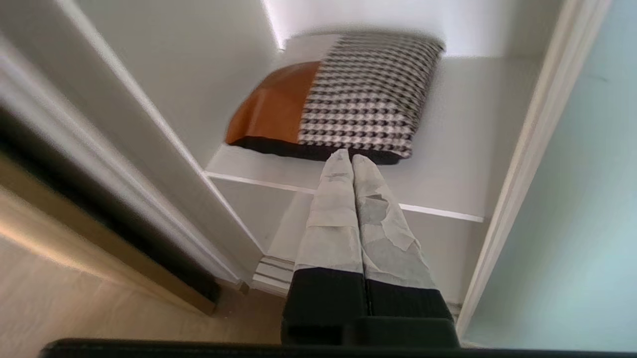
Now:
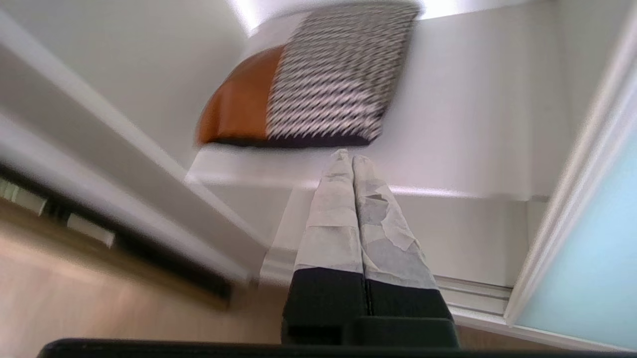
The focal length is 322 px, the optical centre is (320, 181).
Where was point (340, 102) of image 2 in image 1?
[374, 120]
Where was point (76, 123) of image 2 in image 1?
[114, 105]
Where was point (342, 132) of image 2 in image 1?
[374, 147]
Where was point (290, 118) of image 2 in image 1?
[323, 129]
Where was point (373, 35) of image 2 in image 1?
[405, 63]
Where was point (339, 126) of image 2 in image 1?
[371, 141]
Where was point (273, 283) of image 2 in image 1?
[264, 289]
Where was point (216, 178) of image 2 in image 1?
[234, 178]
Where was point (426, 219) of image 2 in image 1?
[422, 242]
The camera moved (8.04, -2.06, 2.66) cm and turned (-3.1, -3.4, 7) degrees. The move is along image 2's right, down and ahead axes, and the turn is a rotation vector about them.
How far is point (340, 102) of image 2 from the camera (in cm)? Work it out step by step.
In image 1: (374, 120)
Lens distortion: small
Corrected for the turn = (374, 120) rotated by (3.1, 3.4, -7) degrees = (385, 93)
Shift in x = 385 - 340 = 45 px
Pixels from centre = 385 - 320 = 65 px
Depth = (focal length * move right - pixels from centre * move ahead) / shift = (322 * 8.04 - 65 * 2.66) / 45 = (2588.88 - 172.9) / 45 = 2415.98 / 45 = 53.7 cm
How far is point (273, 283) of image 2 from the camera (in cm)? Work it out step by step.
In image 1: (264, 289)
Lens distortion: small
Corrected for the turn = (264, 289) rotated by (3.1, 3.4, -7) degrees = (296, 274)
Shift in x = 296 - 273 = 23 px
Pixels from centre = 296 - 320 = -24 px
Depth = (focal length * move right - pixels from centre * move ahead) / shift = (322 * 8.04 - (-24) * 2.66) / 23 = (2588.88 - (-63.84)) / 23 = 2652.72 / 23 = 115.3 cm
